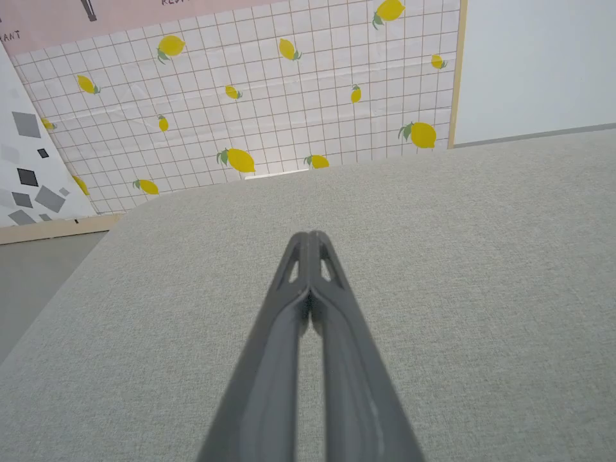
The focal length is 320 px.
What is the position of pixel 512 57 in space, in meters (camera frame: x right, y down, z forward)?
(0.683, -0.580, 1.022)

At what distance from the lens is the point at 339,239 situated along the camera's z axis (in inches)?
13.26

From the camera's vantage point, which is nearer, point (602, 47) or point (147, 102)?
point (147, 102)

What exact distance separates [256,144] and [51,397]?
85.6cm

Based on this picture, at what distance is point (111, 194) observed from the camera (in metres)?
1.072

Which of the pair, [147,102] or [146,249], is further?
[147,102]

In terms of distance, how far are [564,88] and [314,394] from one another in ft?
4.600

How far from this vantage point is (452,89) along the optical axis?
0.922 m

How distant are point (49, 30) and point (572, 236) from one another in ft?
3.920

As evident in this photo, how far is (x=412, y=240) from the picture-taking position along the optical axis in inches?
12.57

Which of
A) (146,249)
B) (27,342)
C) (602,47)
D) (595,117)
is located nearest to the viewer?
(27,342)

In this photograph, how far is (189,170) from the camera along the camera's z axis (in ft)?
3.386

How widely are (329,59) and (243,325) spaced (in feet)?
2.696

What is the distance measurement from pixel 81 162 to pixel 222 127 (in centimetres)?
50.2

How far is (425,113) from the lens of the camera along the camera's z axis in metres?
0.960

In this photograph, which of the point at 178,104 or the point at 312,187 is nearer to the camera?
the point at 312,187

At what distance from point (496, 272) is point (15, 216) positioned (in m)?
1.538

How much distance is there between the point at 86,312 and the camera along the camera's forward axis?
1.047 ft

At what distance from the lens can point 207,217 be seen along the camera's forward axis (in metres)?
0.424

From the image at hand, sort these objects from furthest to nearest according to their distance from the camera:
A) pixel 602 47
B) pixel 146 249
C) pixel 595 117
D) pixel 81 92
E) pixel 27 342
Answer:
pixel 595 117
pixel 602 47
pixel 81 92
pixel 146 249
pixel 27 342

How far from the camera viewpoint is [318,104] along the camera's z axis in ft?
3.050

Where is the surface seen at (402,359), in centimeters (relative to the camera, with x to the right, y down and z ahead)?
(6.8, 9.2, 22.9)

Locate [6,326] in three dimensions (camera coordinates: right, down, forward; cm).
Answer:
(-88.6, 28.3, 86.0)
